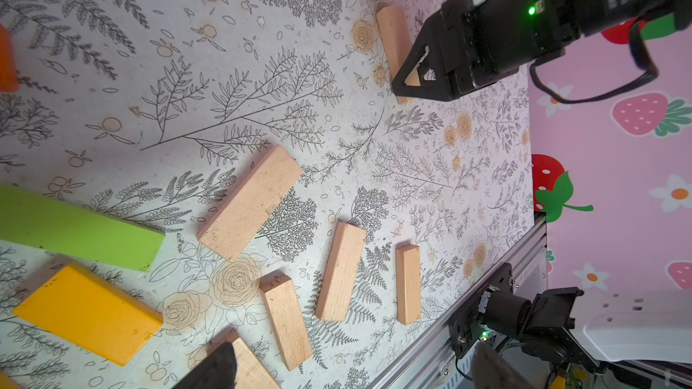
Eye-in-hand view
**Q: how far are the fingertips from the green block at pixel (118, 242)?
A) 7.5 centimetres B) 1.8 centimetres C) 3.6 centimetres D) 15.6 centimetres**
D) 15.6 centimetres

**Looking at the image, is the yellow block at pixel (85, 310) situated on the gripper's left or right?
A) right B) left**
B) left

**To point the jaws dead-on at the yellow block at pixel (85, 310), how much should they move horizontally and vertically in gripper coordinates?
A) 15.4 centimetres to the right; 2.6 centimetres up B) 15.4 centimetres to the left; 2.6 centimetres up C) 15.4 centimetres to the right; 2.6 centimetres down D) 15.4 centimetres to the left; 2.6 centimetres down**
D) 15.4 centimetres to the left; 2.6 centimetres down

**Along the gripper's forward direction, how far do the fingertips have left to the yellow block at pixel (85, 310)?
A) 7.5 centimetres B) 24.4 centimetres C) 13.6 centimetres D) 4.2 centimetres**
D) 4.2 centimetres

